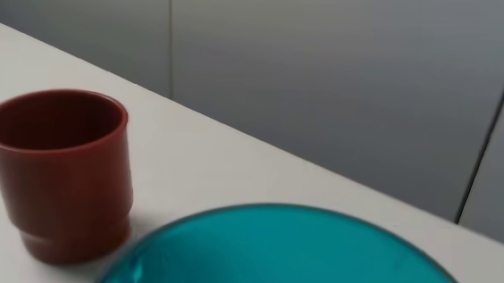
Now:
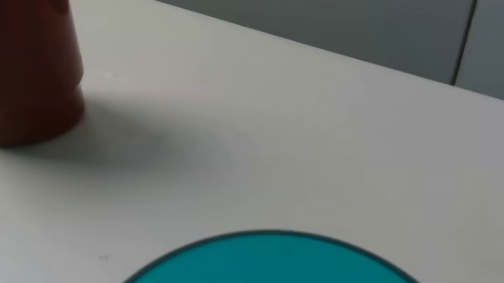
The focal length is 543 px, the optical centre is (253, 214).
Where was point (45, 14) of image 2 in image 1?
[108, 163]
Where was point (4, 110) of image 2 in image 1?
[62, 236]
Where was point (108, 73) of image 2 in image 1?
[150, 190]
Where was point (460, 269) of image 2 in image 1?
out of view
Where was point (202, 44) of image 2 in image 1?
[234, 163]
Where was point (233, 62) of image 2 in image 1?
[262, 185]
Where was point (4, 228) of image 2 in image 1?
out of view
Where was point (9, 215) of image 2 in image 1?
out of view
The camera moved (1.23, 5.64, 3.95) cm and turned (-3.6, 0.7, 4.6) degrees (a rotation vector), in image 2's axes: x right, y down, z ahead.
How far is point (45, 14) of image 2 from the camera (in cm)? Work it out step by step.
Match in image 1: (108, 163)
Lens distortion: small
Without the rotation = (108, 163) rotated by (3.6, -0.7, -4.6) degrees = (95, 140)
Disparity in y = 140 - 14 = 126 px
Pixels from centre = 140 - 214 = -74 px
Depth = (focal length · move down - pixels from centre · move ahead) / disparity = (543 · 5.64 - (-74) · 3.95) / 126 = (3062.52 - (-292.3)) / 126 = 3354.82 / 126 = 26.6 cm
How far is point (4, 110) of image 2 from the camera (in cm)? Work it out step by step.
Match in image 1: (62, 236)
Lens distortion: small
Without the rotation = (62, 236) rotated by (3.6, -0.7, -4.6) degrees = (56, 217)
Disparity in y = 217 - 110 = 107 px
Pixels from centre = 217 - 214 = 3 px
Depth = (focal length · move down - pixels from centre · move ahead) / disparity = (543 · 5.64 - 3 · 3.95) / 107 = (3062.52 - 11.85) / 107 = 3050.67 / 107 = 28.5 cm
